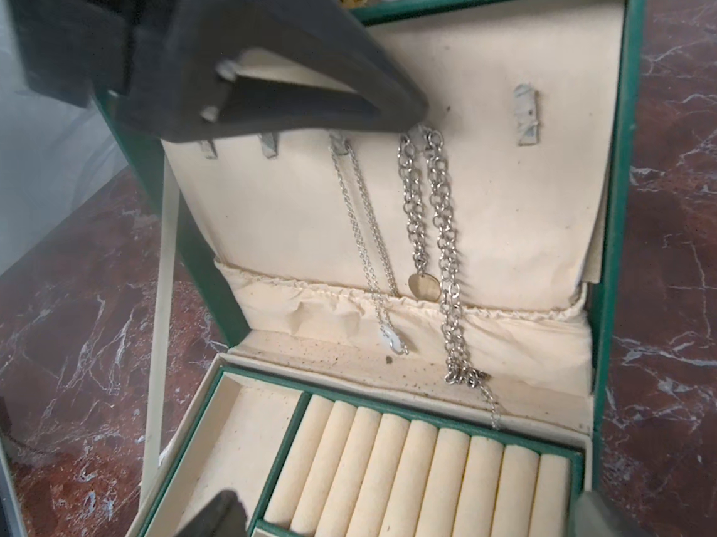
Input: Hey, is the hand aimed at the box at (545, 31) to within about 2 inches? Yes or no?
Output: no
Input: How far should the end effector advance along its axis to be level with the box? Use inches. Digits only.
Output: 3.3
